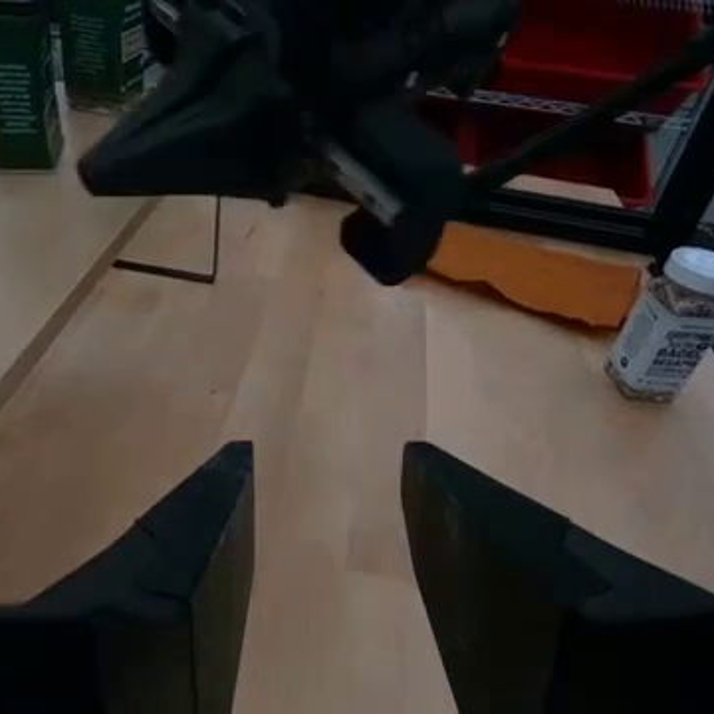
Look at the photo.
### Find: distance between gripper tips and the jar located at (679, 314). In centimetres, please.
42.8 centimetres.

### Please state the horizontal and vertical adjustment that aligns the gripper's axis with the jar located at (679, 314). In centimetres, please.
26.8 centimetres right, 6.2 centimetres down.

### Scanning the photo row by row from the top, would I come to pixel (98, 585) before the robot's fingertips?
No.

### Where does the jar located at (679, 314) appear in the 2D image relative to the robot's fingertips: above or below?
Above.

